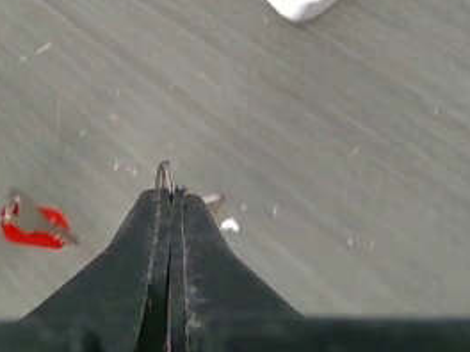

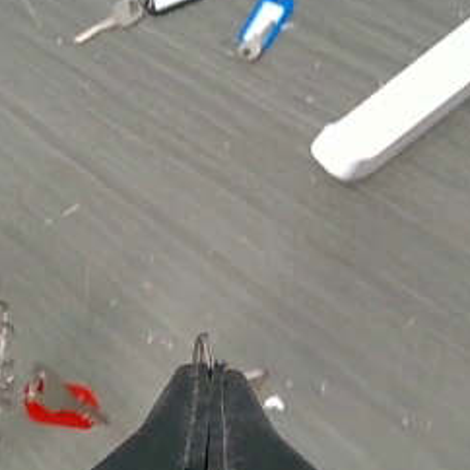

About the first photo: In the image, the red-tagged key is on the left.
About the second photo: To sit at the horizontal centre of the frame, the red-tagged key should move right.
